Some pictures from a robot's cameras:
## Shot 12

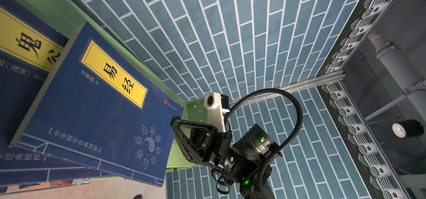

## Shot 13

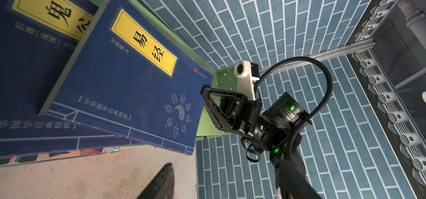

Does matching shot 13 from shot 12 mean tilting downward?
yes

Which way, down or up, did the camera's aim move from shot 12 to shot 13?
down

